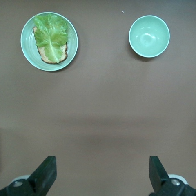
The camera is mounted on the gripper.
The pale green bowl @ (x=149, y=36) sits 0.553 m from the camera.
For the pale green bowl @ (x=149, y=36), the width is 0.136 m.
